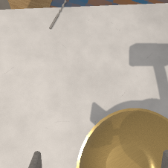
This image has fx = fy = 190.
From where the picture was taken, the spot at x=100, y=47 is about 30.4cm away.
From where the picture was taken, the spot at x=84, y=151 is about 22.5cm away.
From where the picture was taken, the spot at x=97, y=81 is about 28.8cm away.
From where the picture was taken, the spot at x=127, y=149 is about 26.3cm away.
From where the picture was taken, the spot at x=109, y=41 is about 30.9cm away.
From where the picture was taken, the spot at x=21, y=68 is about 27.8cm away.
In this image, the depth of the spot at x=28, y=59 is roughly 28.3cm.
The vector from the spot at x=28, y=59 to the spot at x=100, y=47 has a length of 11.2cm.
